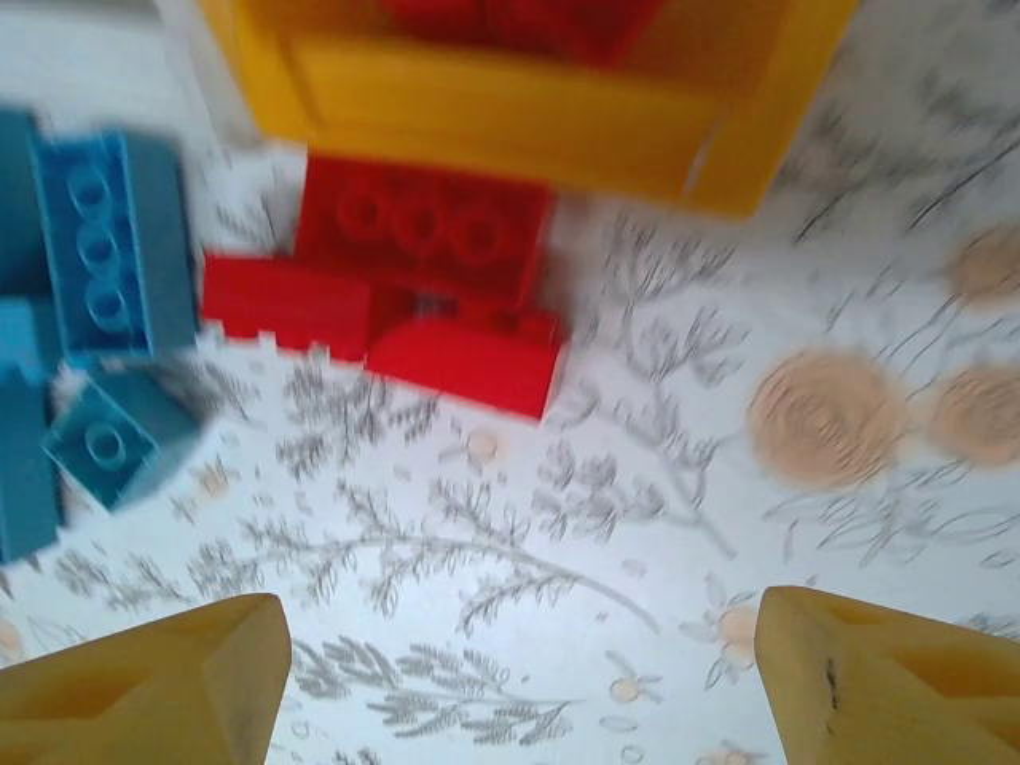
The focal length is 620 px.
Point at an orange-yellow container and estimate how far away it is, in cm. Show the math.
Pixel: (692, 126)
Endpoints: (252, 108), (805, 108)
Size in pixels = 805 − 252 = 553 px
Physical size ≈ 12.0 cm
Distance from the camera = focal length × physical size ÷ size in pixels = 620 × 12.0 ÷ 553 = 13.5 cm
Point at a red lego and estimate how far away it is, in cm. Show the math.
Pixel: (426, 231)
Endpoints: (301, 212), (542, 250)
Size in pixels = √((542 − 301)² + (250 − 212)²) = 244 px
Physical size ≈ 6.5 cm
Distance from the camera = focal length × physical size ÷ size in pixels = 620 × 6.5 ÷ 244 = 16.5 cm
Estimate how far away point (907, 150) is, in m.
0.15
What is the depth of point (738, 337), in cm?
17.0
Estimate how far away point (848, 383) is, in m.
0.17
